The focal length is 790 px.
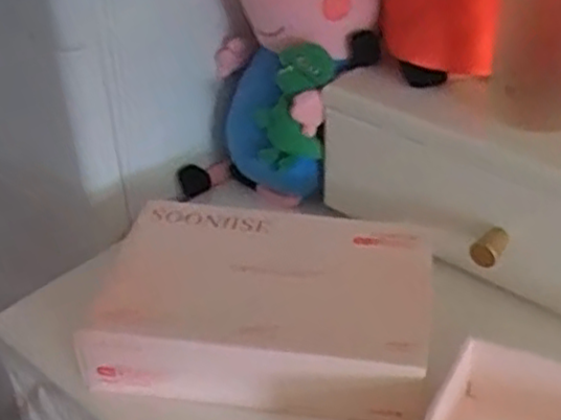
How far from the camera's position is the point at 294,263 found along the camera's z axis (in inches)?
19.80

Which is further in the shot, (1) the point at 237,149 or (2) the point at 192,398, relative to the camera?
(1) the point at 237,149

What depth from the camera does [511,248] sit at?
1.711ft

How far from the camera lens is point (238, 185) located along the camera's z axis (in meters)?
0.674

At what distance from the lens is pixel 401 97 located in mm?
548

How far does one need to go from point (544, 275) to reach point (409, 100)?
14.9 centimetres

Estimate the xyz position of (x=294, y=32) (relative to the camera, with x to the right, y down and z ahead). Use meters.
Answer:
(0.010, -0.130, 0.574)

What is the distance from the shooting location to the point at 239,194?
66.8 cm

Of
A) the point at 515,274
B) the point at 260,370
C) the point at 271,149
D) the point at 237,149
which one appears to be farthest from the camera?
the point at 237,149

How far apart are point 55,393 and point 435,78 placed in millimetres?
329

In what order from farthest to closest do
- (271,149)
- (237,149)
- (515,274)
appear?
(237,149) → (271,149) → (515,274)

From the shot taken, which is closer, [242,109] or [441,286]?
[441,286]

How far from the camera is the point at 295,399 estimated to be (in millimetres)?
450

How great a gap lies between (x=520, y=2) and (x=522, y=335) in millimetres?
215

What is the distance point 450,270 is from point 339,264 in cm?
7.7

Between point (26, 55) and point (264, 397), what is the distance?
35.1 cm

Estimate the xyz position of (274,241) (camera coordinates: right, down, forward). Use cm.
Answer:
(-0.4, 2.1, 52.4)

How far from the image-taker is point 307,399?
0.448m

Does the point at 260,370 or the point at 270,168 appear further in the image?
the point at 270,168

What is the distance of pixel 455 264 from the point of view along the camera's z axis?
1.709 ft

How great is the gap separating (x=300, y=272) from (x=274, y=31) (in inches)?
7.22

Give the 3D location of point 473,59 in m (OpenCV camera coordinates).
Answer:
(0.132, -0.104, 0.533)

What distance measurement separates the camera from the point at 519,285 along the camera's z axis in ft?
1.701
